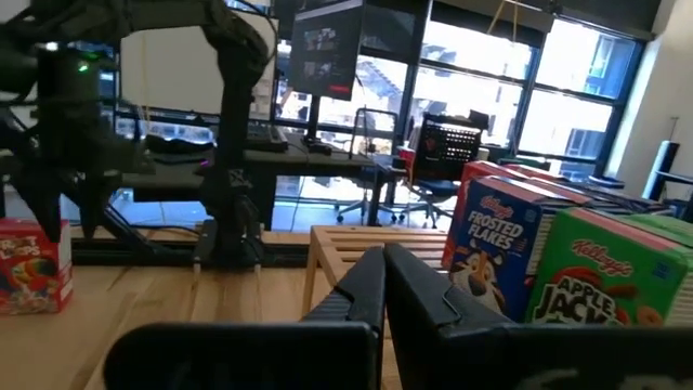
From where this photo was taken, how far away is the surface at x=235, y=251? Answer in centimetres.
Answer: 66.7 cm.
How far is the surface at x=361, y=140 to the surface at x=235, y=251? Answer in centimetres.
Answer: 322.9 cm.
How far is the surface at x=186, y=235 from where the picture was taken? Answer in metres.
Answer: 0.757 m.
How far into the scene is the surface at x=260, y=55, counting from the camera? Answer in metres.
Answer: 0.586 m.
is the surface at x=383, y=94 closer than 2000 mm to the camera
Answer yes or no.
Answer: No.
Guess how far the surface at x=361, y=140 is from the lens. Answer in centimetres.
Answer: 380.5 cm.
